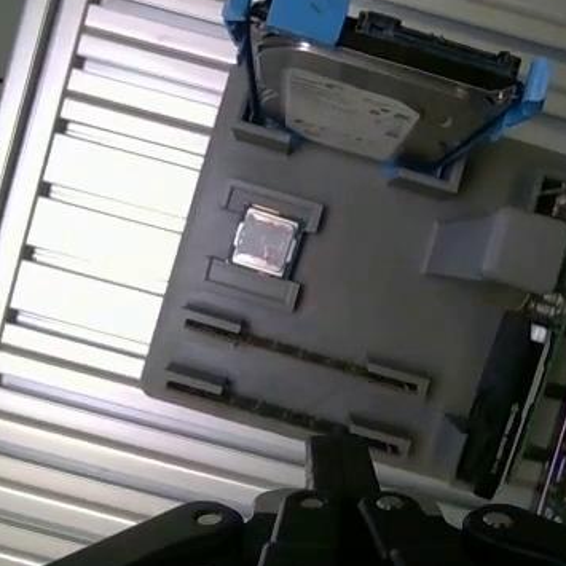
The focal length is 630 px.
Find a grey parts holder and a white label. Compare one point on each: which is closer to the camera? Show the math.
Grey parts holder: at (361, 343), depth ≈ 36.9 cm
White label: at (346, 118), depth ≈ 29.3 cm
Comparison: 29.3 < 36.9
Answer: white label
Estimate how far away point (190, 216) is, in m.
0.367
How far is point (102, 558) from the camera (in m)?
0.092
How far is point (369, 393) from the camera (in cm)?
36.9
